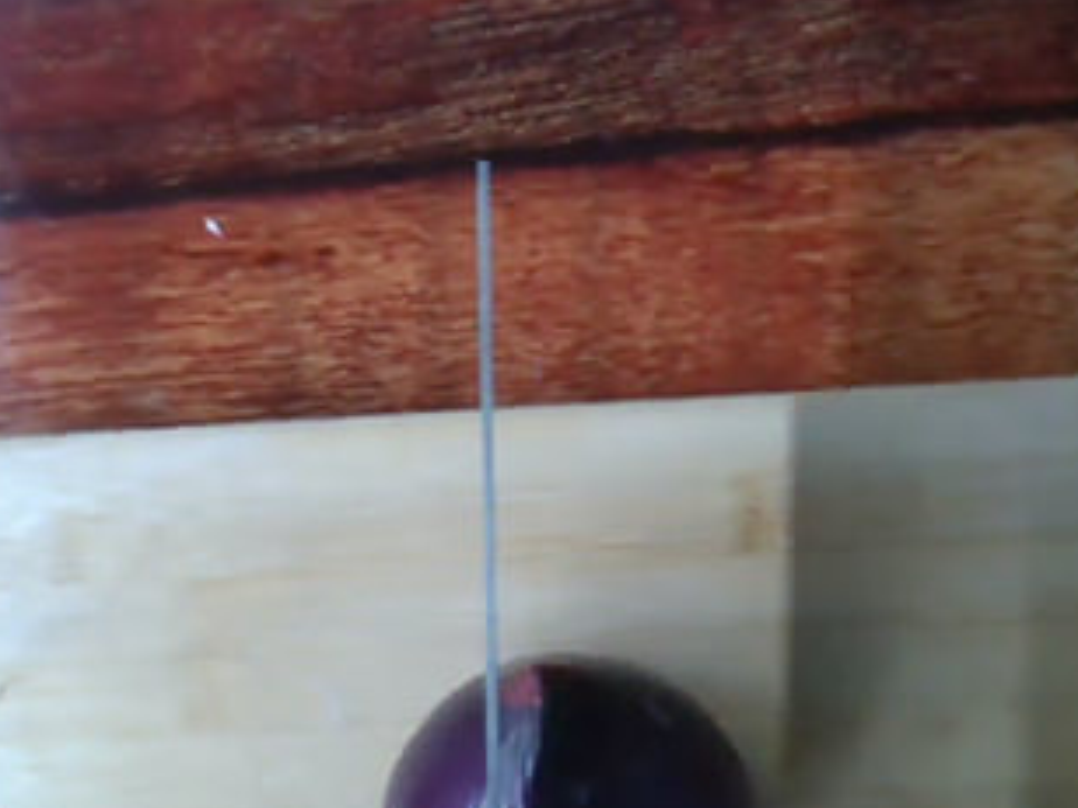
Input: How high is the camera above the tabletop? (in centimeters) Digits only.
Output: 41.0
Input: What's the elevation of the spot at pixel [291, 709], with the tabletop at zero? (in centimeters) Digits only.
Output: 1.7
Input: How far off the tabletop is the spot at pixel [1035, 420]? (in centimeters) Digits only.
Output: 1.8
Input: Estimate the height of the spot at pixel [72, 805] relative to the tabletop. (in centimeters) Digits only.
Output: 1.7
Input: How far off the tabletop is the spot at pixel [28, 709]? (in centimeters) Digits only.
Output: 1.7
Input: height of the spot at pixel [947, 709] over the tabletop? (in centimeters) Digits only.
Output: 1.8
